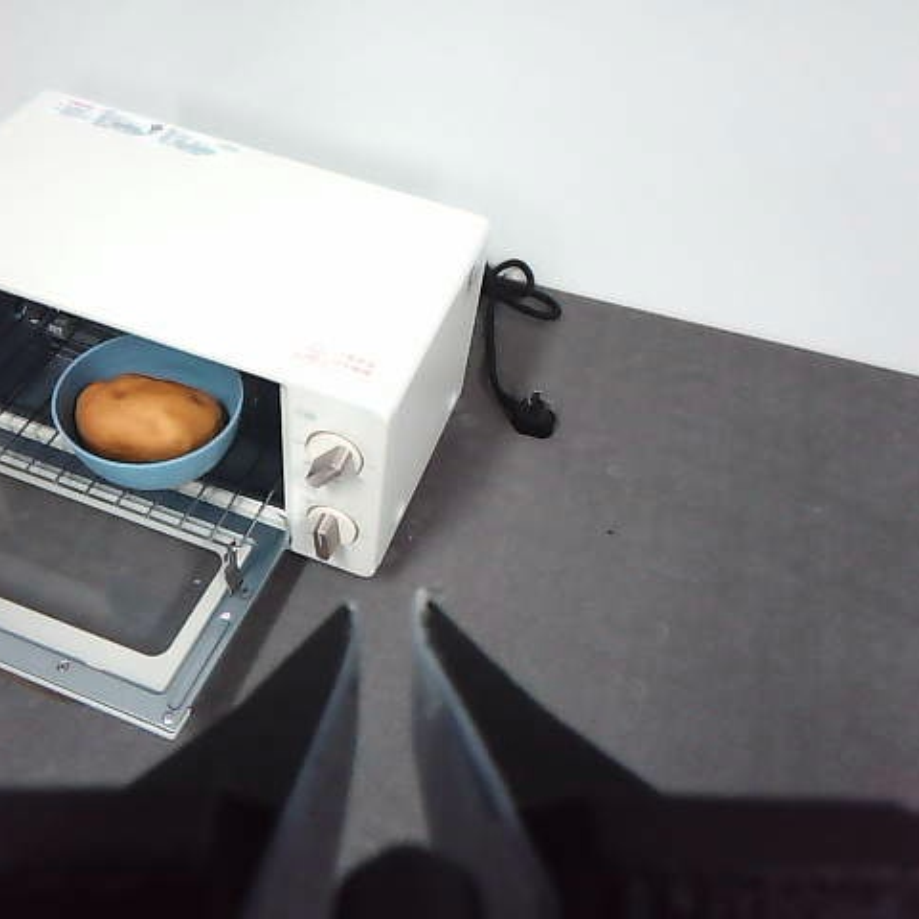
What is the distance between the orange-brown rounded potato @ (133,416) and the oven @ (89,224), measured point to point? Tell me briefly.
129 millimetres
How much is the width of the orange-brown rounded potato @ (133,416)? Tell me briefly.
54 millimetres wide.
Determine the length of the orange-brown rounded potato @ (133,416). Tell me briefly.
Roughly 92 millimetres at its longest.
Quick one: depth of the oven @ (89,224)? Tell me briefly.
Depth: 558 millimetres.
